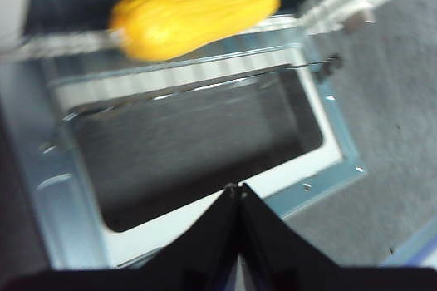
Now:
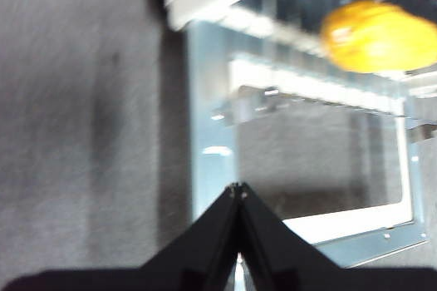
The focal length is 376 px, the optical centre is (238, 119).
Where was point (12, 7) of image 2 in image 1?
out of view
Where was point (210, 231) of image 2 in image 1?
on the gripper
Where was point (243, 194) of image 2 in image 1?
on the gripper
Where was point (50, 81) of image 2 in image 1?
out of view
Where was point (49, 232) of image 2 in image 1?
out of view
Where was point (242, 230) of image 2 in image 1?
on the gripper
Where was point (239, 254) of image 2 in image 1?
on the gripper
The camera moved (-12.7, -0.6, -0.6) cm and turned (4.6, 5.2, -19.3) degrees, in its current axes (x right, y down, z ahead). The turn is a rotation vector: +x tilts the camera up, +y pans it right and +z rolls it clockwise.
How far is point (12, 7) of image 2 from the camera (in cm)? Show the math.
Same point in image 1: out of view, so can't triangulate
Depth: about 19.6 cm
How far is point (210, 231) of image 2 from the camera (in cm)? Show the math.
Same point in image 1: it moves with the camera, so can't triangulate
Depth: about 9.4 cm
